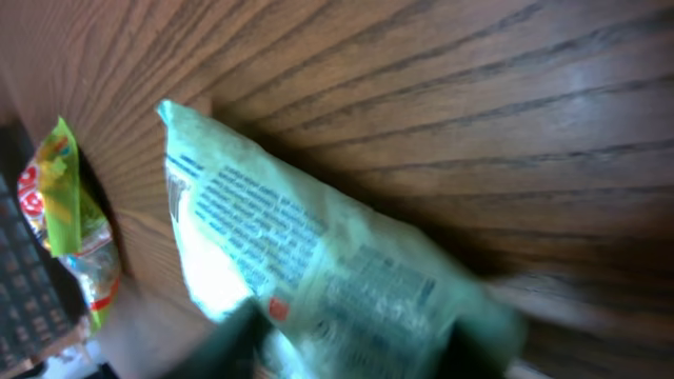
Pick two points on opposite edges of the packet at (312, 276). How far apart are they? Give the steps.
Real size ≈ 3.6 cm
Edge pixels: (283, 332), (354, 200)
Size in pixels = √((354 - 283)² + (332 - 200)²) = 150 px
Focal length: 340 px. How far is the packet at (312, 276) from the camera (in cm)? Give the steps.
Distance from the camera = focal length × real size / size in pixels = 340 × 3.6 / 150 = 8.2 cm
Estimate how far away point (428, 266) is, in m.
0.075
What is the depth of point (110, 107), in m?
0.220
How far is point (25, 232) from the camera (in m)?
0.490
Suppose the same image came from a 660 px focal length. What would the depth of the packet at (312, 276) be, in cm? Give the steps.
Distance from the camera = focal length × real size / size in pixels = 660 × 3.6 / 150 = 15.8 cm
